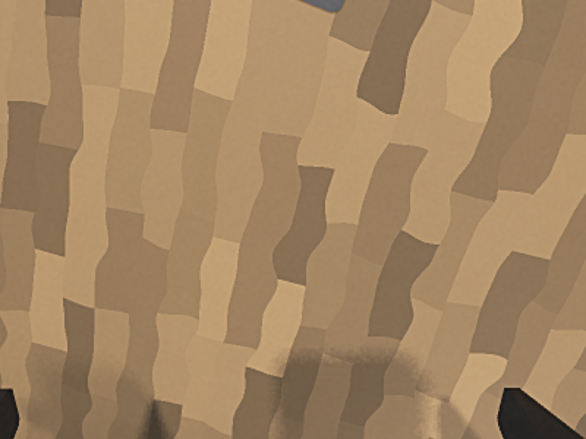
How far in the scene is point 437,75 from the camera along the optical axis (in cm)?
19.0

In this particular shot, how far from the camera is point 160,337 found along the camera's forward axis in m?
0.233

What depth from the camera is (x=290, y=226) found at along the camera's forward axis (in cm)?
21.1

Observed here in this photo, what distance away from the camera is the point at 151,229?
0.216m

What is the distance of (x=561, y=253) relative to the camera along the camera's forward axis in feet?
0.679

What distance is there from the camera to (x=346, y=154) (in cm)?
20.1

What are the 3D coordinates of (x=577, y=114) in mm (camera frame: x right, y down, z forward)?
(87, -32, 191)

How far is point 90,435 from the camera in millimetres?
254

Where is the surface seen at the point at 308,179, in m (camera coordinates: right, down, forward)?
(0.005, -0.013, 0.205)

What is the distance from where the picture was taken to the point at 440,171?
0.658ft

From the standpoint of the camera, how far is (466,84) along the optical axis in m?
0.190
